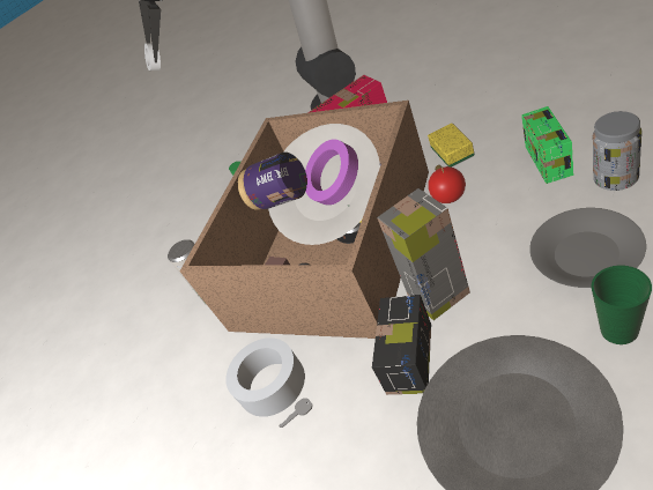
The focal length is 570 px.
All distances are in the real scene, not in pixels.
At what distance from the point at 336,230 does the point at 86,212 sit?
2.679ft

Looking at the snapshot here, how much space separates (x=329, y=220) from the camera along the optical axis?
1.027 metres

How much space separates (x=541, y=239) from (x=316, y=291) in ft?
1.228

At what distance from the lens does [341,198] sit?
3.265ft

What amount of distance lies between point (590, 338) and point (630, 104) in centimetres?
54.0

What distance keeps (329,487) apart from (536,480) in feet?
0.890

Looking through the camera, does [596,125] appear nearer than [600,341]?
No

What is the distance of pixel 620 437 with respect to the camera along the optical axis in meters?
0.664

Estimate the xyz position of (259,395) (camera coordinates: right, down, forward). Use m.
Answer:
(-0.100, 0.226, 0.856)

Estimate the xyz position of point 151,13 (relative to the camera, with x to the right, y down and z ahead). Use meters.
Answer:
(-0.320, -0.426, 1.094)

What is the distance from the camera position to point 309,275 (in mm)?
833

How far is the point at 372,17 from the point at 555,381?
1301 mm

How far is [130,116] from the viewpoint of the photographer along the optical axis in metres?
1.826

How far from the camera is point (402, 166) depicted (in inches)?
39.48

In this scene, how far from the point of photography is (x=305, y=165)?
1.089 m

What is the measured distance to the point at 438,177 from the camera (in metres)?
1.035

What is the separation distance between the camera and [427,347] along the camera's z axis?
0.843m

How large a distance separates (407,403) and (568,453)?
224mm

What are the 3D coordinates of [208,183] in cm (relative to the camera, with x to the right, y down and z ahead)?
(-28.3, -14.8, 140.5)
